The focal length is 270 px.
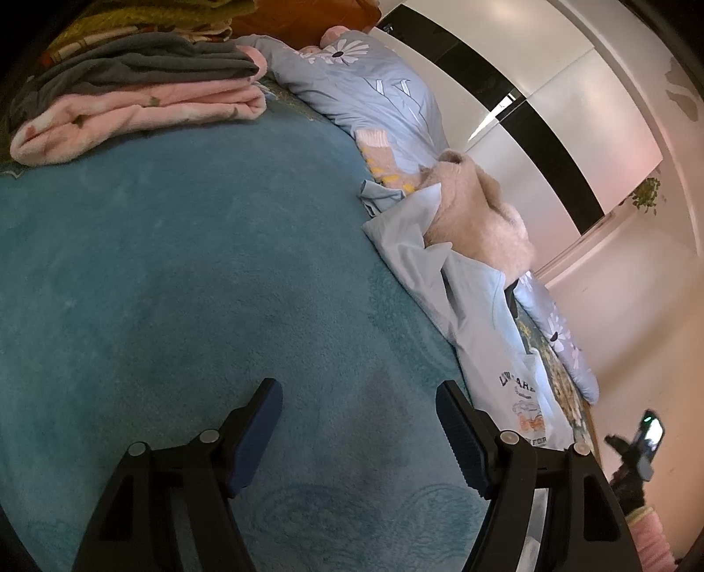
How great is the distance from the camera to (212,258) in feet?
0.445

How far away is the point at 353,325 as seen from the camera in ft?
0.601

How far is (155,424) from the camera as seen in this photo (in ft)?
0.246

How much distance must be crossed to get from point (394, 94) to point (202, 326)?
0.990 metres

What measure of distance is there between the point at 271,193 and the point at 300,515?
230 mm

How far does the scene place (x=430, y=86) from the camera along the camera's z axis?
1.265m

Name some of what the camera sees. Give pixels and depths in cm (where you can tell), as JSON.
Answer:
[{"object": "wardrobe", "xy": [550, 88]}, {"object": "fuzzy beige sweater", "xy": [480, 220], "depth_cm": 41.8}, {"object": "light blue shirt", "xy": [475, 304], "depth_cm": 33.6}, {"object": "blue daisy-print quilt", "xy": [365, 88], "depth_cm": 67.3}, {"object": "teal blanket", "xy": [176, 264], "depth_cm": 11.8}]

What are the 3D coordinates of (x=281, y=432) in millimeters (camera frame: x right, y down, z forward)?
(-35, 57, 110)

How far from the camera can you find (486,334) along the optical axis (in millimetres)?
307

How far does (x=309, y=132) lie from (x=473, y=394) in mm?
459

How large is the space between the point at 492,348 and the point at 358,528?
262mm

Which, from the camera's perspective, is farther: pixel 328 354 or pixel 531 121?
pixel 531 121

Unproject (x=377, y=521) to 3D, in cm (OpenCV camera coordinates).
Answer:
(1.0, 11.1, 10.7)

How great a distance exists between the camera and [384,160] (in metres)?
0.504

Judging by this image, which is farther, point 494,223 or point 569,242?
point 569,242

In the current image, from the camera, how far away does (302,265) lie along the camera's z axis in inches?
7.23

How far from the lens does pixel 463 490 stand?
0.505 ft

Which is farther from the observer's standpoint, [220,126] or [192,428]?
[220,126]
